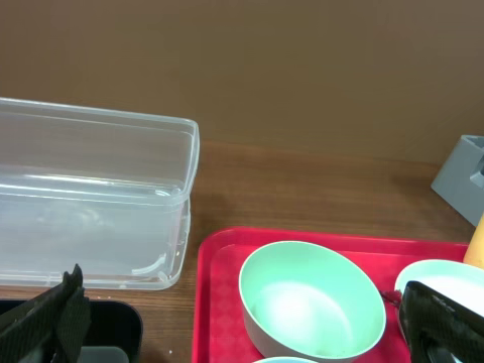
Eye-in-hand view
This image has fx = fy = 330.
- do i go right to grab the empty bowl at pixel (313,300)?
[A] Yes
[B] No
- A
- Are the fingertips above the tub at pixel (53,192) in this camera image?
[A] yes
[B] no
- B
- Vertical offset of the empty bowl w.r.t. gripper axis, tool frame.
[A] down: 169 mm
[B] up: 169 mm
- A
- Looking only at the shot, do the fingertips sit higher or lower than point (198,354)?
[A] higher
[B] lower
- A
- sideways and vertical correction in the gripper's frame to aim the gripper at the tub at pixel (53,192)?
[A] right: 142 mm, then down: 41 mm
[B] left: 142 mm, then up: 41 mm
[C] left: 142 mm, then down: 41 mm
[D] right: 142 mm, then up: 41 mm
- C
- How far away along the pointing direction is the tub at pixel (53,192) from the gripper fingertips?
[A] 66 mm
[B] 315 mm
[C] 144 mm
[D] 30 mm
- C
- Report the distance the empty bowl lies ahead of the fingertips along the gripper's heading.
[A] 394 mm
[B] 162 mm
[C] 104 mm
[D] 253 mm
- B
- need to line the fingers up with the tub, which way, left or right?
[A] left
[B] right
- A
